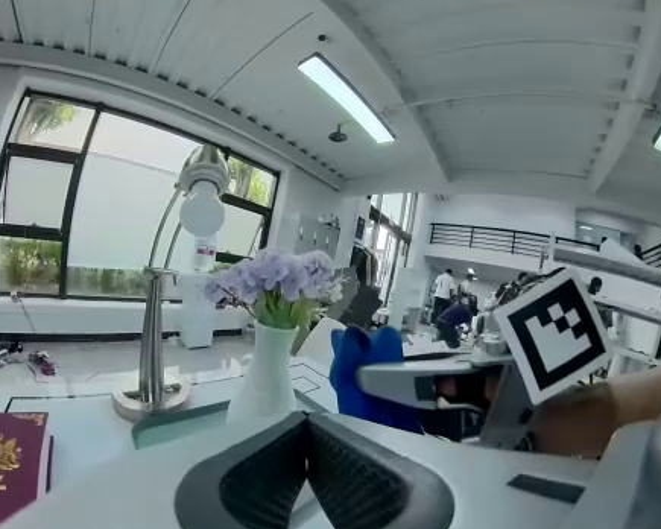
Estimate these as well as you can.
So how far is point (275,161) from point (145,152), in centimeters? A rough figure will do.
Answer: 176
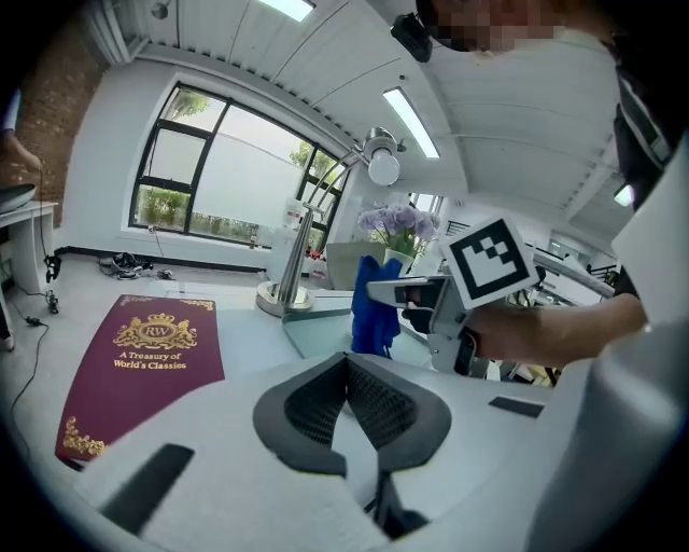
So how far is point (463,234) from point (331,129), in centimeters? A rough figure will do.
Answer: 330
